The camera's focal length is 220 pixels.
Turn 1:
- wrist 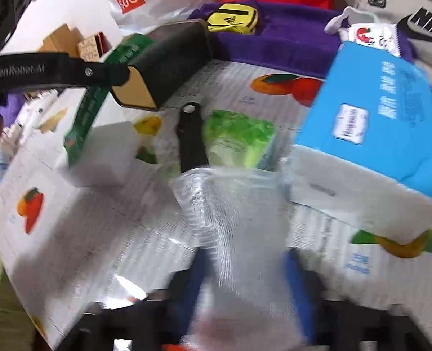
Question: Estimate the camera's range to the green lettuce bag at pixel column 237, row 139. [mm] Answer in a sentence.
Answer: In this image, the depth of the green lettuce bag at pixel column 237, row 139 is roughly 149 millimetres.

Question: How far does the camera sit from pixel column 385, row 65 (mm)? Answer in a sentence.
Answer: From the viewpoint of this photo, pixel column 385, row 65 is 117 millimetres away.

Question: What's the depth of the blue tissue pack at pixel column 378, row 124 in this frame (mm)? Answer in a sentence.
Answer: In camera coordinates, the blue tissue pack at pixel column 378, row 124 has a depth of 89 millimetres.

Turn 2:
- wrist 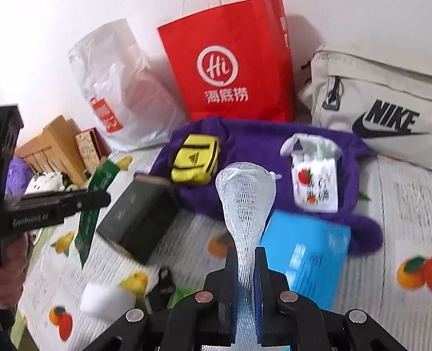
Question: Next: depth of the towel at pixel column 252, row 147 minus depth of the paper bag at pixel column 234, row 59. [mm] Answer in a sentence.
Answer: Behind the paper bag at pixel column 234, row 59, at a greater camera distance, sits the towel at pixel column 252, row 147, by 57 millimetres.

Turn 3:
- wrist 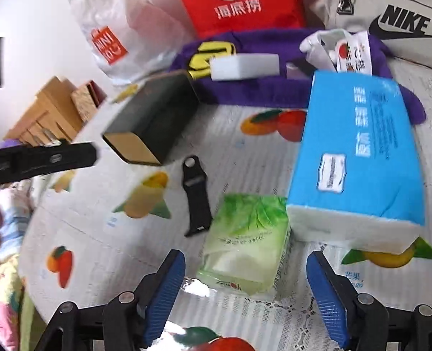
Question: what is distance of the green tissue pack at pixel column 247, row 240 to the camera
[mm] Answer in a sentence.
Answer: From the look of it, the green tissue pack at pixel column 247, row 240 is 144 millimetres from the camera.

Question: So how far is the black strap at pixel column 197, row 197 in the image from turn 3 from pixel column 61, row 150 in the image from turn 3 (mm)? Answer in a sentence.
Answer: The black strap at pixel column 197, row 197 in the image from turn 3 and pixel column 61, row 150 in the image from turn 3 are 133 millimetres apart.

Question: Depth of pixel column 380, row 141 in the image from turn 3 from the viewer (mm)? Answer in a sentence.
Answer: The distance between the camera and pixel column 380, row 141 in the image from turn 3 comes out to 113 millimetres.

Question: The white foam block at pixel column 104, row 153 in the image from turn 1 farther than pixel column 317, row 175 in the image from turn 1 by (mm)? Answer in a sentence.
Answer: Depth-wise, the white foam block at pixel column 104, row 153 in the image from turn 1 exceeds pixel column 317, row 175 in the image from turn 1 by 63 millimetres.

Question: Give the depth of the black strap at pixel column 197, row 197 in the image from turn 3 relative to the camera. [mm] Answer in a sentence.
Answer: Relative to the camera, the black strap at pixel column 197, row 197 in the image from turn 3 sits at a depth of 216 millimetres.

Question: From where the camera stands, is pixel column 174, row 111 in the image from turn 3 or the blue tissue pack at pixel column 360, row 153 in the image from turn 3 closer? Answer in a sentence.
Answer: Checking pixel column 174, row 111 in the image from turn 3 against the blue tissue pack at pixel column 360, row 153 in the image from turn 3, the one with less depth is the blue tissue pack at pixel column 360, row 153 in the image from turn 3.

